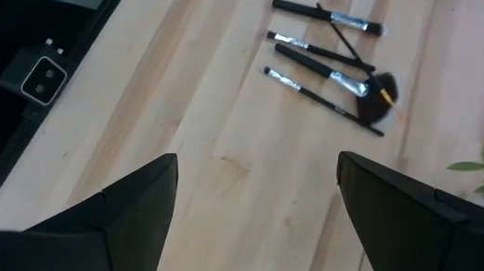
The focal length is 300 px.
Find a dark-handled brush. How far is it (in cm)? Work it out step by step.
Location: (372, 28)
Edges: (274, 0), (386, 31)
Size in pixels = √((386 - 274)² + (31 - 0)²) = 116 px
Actual size ≈ 14.3 cm
Distance from the camera = focal length × actual size / size in pixels = 300 × 14.3 / 116 = 37.0 cm
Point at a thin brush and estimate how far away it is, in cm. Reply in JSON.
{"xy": [374, 82], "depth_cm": 34.2}
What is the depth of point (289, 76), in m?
0.350
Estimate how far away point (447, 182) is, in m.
0.315
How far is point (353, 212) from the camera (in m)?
0.097
